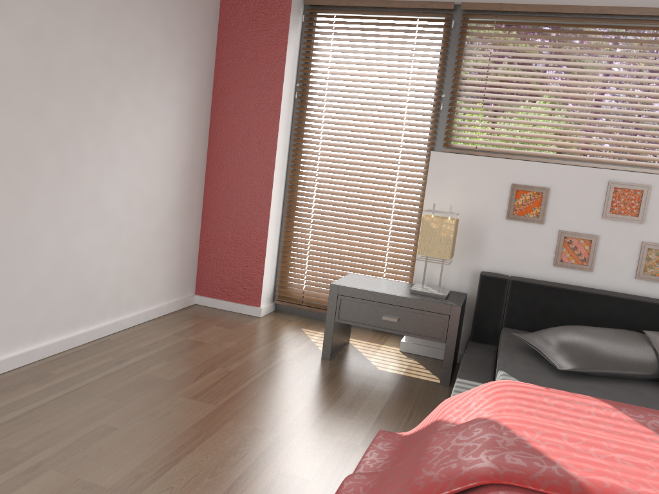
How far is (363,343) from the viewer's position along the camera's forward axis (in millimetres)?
3510

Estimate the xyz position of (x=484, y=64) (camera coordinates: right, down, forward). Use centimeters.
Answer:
(93, -110, 342)

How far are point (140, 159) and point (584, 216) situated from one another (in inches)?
96.2

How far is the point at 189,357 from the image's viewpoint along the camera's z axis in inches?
115

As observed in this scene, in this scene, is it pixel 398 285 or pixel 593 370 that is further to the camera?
pixel 398 285

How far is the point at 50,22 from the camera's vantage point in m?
2.44

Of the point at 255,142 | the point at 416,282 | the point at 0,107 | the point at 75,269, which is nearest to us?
the point at 0,107

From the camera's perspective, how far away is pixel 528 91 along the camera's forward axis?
3.36 m

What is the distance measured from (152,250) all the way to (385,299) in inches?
56.4

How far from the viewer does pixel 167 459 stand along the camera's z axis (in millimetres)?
1935

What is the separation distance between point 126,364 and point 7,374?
1.63ft

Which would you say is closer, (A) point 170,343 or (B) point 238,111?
(A) point 170,343

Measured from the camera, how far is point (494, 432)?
5.34 ft

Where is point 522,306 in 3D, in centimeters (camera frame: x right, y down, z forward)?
(102, 32, 303)

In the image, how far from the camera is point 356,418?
2.43 meters

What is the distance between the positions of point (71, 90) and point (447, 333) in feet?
7.04

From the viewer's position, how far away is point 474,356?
9.45 feet

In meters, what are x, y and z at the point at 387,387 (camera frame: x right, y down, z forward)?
(0.29, 0.70, 2.83)

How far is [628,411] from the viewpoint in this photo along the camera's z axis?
1924mm

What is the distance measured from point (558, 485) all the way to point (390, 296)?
166cm

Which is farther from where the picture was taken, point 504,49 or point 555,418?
point 504,49

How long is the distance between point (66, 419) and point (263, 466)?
779mm

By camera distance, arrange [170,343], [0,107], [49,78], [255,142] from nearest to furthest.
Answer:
[0,107] → [49,78] → [170,343] → [255,142]
